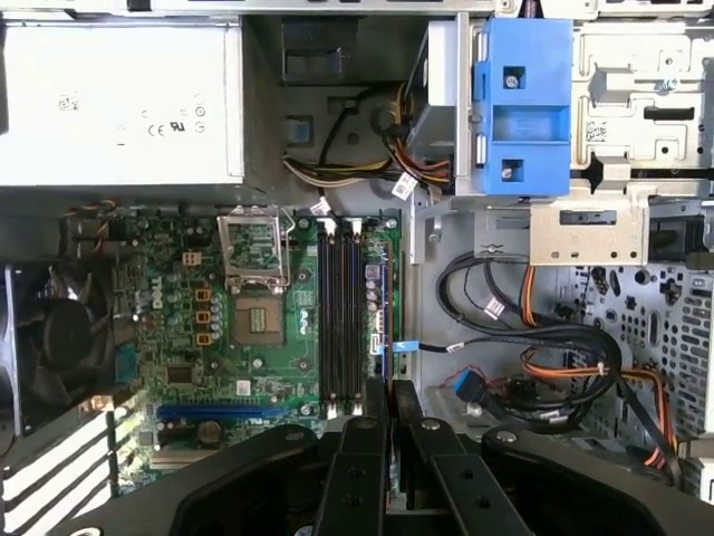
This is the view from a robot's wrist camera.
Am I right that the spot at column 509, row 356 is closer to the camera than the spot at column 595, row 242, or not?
No
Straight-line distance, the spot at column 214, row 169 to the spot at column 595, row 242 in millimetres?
195 mm
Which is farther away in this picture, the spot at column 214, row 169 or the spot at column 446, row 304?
The spot at column 446, row 304
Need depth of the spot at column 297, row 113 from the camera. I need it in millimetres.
366 mm
